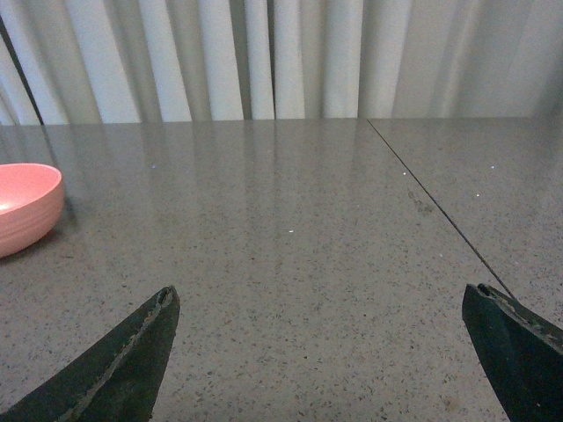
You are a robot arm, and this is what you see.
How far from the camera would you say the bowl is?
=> Approx. 291 millimetres
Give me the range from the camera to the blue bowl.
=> I'd need a view that shows the blue bowl, and this one doesn't.
